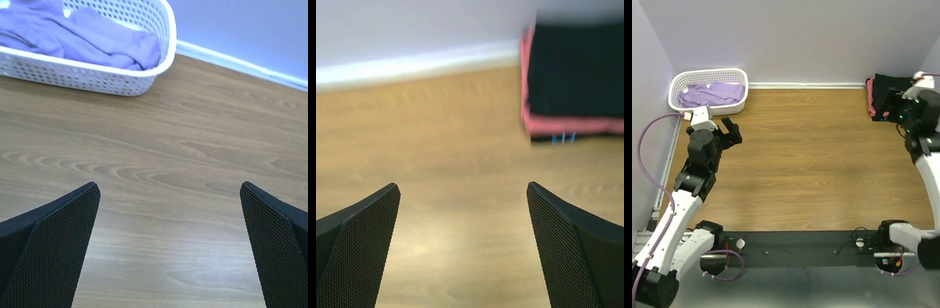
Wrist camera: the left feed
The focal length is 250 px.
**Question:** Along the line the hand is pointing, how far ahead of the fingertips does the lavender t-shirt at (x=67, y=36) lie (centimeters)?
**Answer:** 37.9

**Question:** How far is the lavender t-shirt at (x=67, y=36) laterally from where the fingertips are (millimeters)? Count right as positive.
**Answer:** -197

